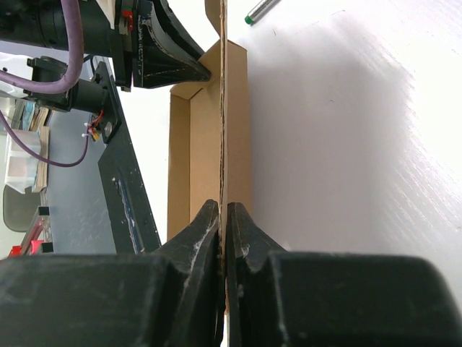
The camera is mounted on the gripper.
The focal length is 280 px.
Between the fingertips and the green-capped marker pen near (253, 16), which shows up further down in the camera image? the fingertips
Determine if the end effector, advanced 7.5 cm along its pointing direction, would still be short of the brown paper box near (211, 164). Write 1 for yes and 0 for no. 1
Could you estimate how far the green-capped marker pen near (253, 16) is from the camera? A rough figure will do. around 31 cm
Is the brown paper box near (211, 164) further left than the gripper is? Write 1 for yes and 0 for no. 1
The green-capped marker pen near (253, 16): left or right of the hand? right
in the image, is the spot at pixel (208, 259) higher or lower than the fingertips lower
